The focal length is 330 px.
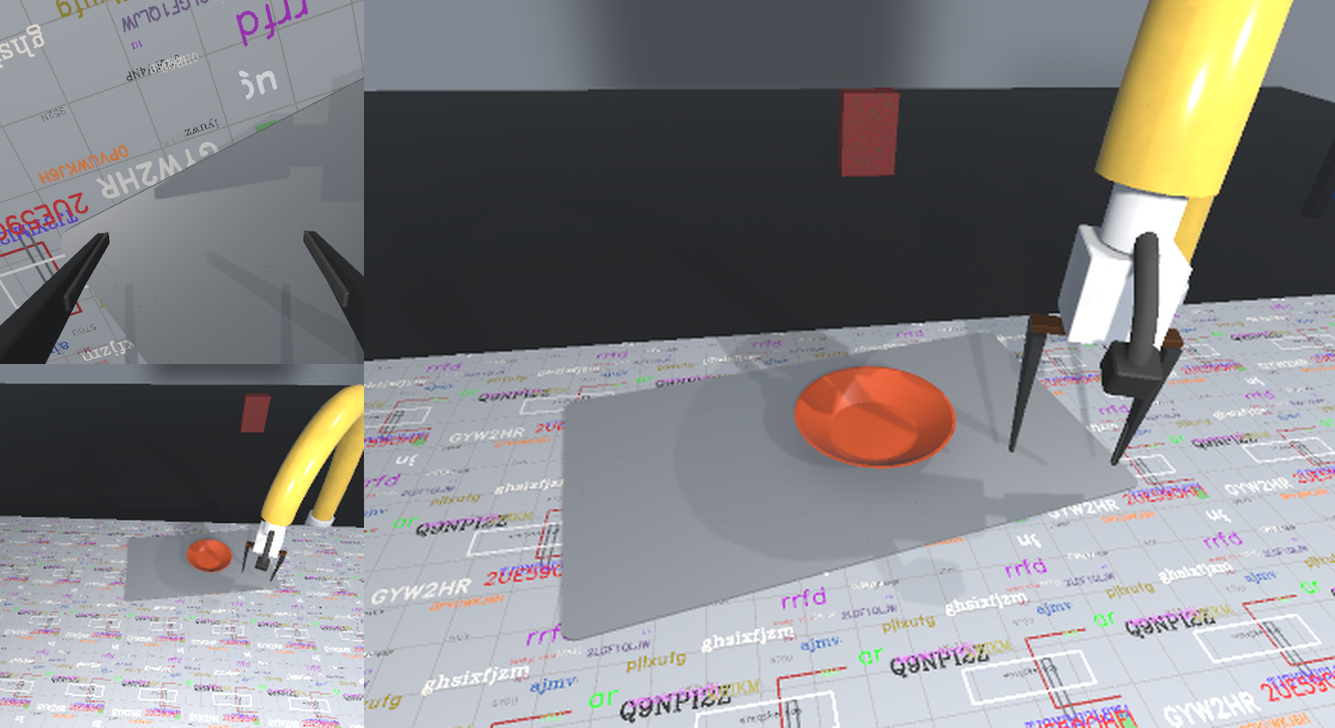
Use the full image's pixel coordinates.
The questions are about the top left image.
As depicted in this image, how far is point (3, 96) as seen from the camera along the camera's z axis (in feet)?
0.530

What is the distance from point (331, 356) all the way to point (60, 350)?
6.48 inches

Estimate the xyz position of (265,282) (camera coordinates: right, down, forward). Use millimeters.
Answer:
(47, 56, 184)

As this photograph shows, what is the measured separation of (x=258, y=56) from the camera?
0.149m

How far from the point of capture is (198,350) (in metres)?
0.201

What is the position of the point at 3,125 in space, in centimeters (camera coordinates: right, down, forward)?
(-8.3, -2.7, 16.6)

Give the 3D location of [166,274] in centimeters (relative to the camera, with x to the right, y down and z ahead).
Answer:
(-0.8, 5.1, 18.5)

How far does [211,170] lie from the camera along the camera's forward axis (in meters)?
0.165

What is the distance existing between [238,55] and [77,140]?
0.086 metres

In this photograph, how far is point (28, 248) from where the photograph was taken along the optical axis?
18.6 centimetres

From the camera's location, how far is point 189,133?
0.532 feet

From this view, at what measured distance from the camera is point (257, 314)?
0.191 m

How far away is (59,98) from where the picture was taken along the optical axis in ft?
0.526

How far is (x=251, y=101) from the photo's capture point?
0.156 m
